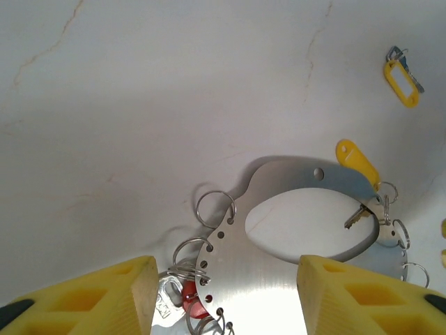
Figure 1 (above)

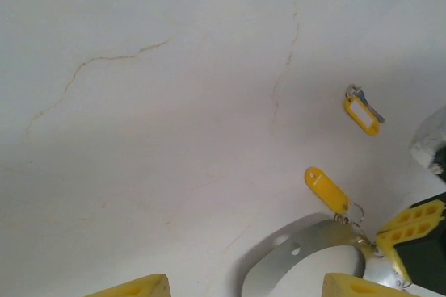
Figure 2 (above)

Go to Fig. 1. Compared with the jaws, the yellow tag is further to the right in the image.
